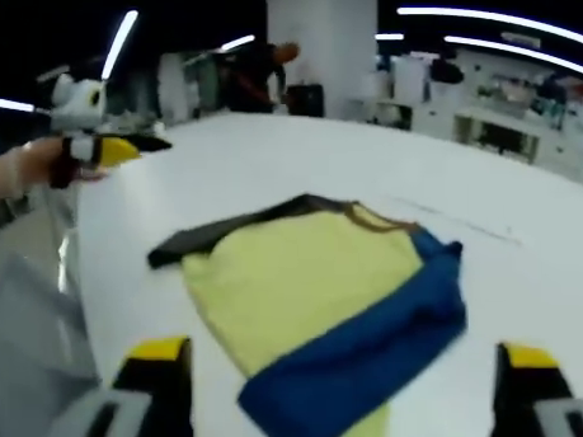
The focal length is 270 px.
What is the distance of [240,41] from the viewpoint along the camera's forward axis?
4.858 m

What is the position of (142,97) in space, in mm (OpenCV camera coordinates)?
(-3314, -2535, 4673)

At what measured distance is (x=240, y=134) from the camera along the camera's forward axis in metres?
1.174

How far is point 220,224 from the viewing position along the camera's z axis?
46.1cm

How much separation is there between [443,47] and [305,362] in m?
6.237

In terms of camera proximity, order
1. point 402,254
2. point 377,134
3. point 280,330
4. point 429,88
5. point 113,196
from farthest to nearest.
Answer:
point 429,88, point 377,134, point 113,196, point 402,254, point 280,330

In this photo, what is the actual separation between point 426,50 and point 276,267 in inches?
232.77

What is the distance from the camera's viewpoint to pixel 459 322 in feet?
0.749

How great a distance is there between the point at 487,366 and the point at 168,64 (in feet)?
21.172

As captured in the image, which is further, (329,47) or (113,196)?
(329,47)

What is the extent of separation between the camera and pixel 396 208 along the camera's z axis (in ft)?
1.541

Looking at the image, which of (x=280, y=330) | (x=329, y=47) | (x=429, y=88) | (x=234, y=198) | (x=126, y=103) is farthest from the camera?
(x=126, y=103)

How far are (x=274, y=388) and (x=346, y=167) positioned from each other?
1.923ft

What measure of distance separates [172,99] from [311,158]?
573.3 cm

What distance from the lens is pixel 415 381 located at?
19.3cm

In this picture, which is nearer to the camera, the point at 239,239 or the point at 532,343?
the point at 532,343

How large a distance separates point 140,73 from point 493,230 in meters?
6.246

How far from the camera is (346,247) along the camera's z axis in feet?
1.237

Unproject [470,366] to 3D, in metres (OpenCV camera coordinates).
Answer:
(0.169, 0.149, 0.188)

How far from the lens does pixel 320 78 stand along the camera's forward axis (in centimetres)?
259.7

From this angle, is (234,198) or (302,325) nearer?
(302,325)

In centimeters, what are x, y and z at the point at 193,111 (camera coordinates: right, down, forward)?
(-232.5, -241.2, 549.1)

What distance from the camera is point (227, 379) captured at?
220mm
